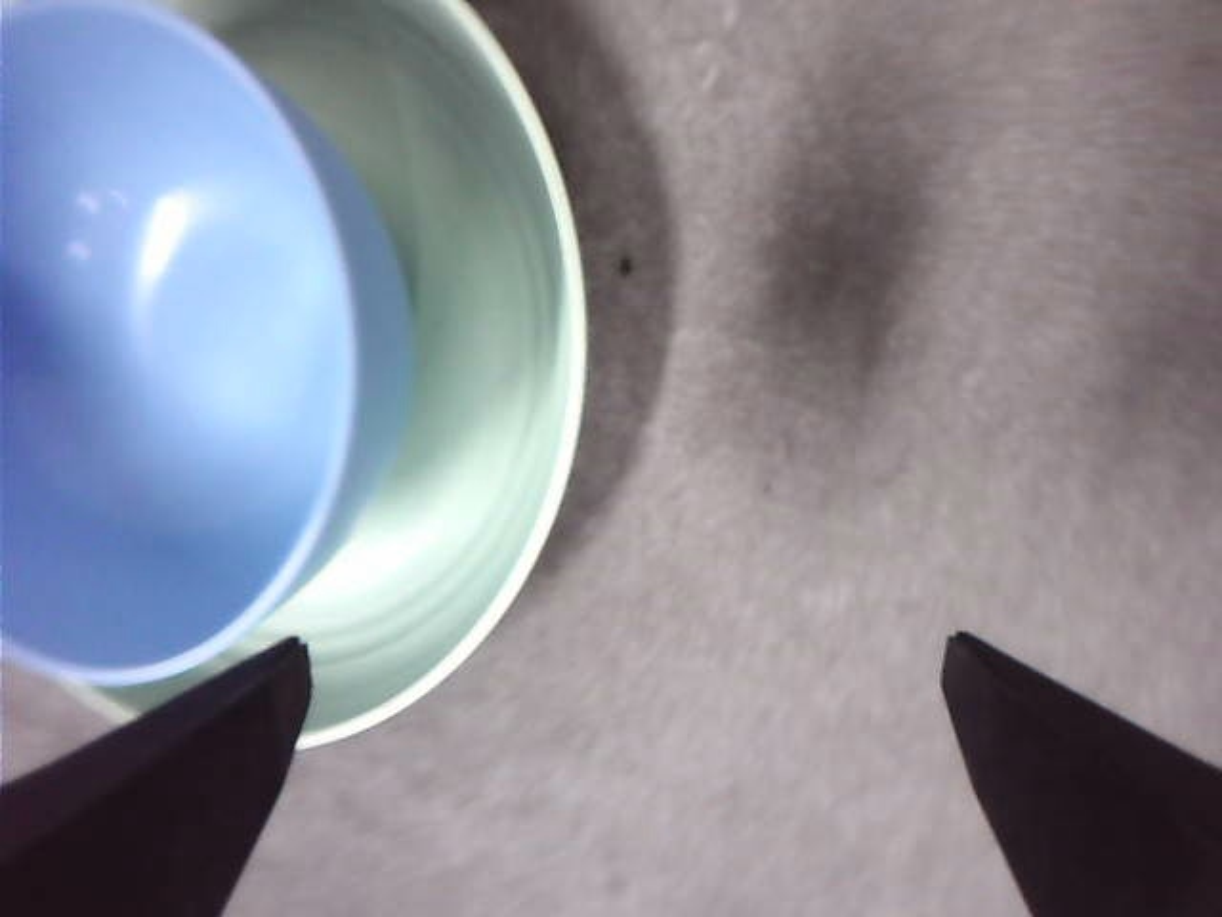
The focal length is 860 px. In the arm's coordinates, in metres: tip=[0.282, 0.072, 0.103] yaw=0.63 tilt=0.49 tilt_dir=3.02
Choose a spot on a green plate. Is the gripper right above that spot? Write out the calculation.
Green plate: pixel (409, 85)
Going straight down, the gripper lands at: (750, 577)
Offset right in the picture ≈ -0.083 m
Offset up in the picture ≈ 0.115 m
Picture right, in the arm's axes = (cos(yaw), sin(yaw)) = (cos(0.63), sin(0.63)) = (0.808, 0.589)
Picture up, in the arm's axes = (-sin(yaw), cos(yaw)) = (-0.589, 0.808)
Move = offset right * picture right + offset up * picture up = -0.083 * (0.808, 0.589) + 0.115 * (-0.589, 0.808) = (-0.135, 0.044) m
New position = tip + move = (0.282, 0.072) + (-0.135, 0.044) = (0.147, 0.116) m
Length of the move = sqrt((-0.135)^2 + 0.044^2) = 0.142 m
Lined up (within 0.02 m)? 0.142 >= 0.02, so no
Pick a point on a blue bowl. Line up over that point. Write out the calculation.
Blue bowl: pixel (205, 300)
Going straight down, the gripper lands at: (750, 577)
Offset right in the picture ≈ -0.145 m
Offset up in the picture ≈ 0.065 m
Picture right, in the arm's axes = (cos(yaw), sin(yaw)) = (cos(0.63), sin(0.63)) = (0.808, 0.589)
Picture up, in the arm's axes = (-sin(yaw), cos(yaw)) = (-0.589, 0.808)
Move = offset right * picture right + offset up * picture up = -0.145 * (0.808, 0.589) + 0.065 * (-0.589, 0.808) = (-0.155, -0.033) m
New position = tip + move = (0.282, 0.072) + (-0.155, -0.033) = (0.127, 0.039) m
Length of the move = sqrt((-0.155)^2 + (-0.033)^2) = 0.158 m
Lined up before moving (within 0.02 m)? 0.158 >= 0.02, so no
